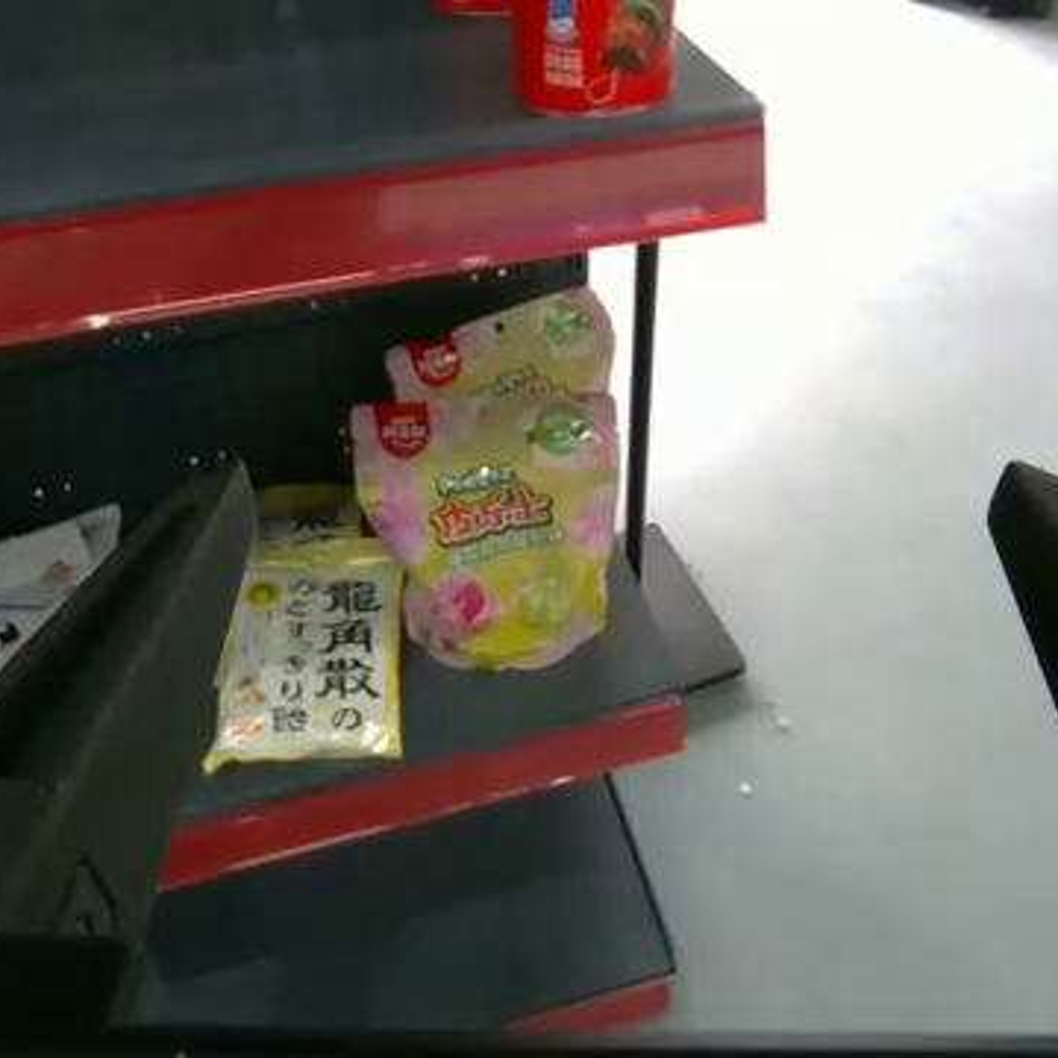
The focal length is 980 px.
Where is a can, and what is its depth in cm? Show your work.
Location: (595, 45)
Opposite edges: (518, 57), (674, 57)
Size in pixels = 674 - 518 = 156 px
Actual size ~ 6.0 cm
Distance = focal length * actual size / size in pixels = 980 * 6.0 / 156 = 37.7 cm
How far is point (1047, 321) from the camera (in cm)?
197.7
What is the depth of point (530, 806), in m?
1.083
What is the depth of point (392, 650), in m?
0.705
